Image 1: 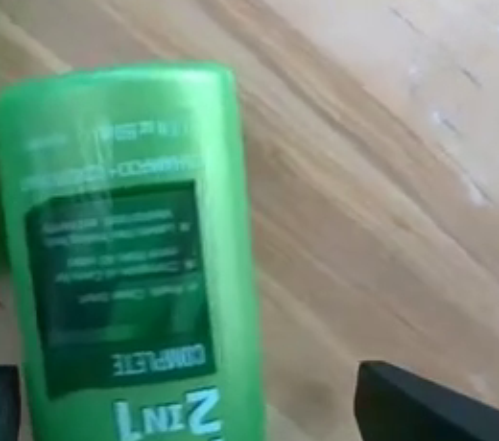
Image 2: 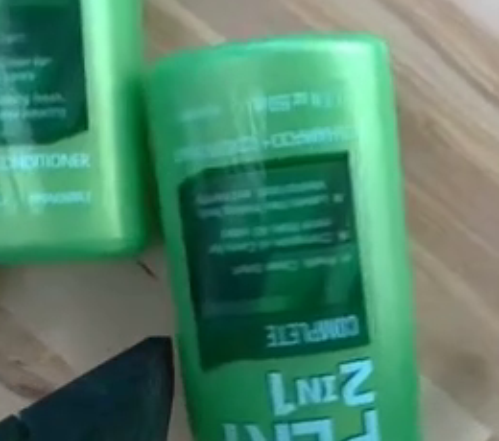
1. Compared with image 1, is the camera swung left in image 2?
yes
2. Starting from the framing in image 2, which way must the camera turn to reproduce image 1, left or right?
right
